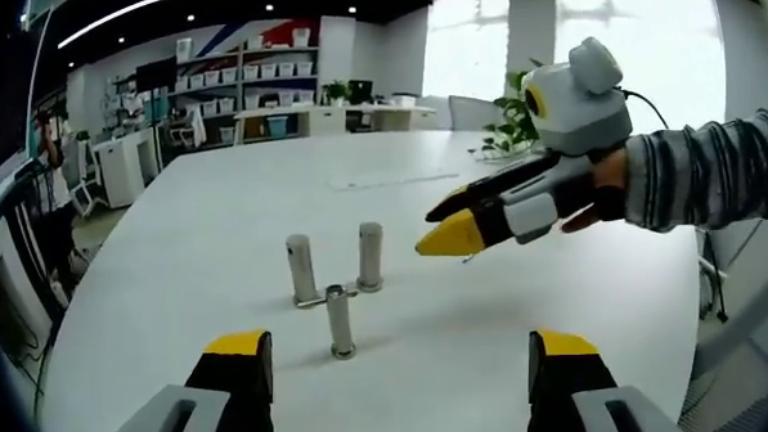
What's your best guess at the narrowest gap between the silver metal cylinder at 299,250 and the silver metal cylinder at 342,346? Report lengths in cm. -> Around 5.3 centimeters
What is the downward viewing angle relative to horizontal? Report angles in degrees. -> Around 26 degrees
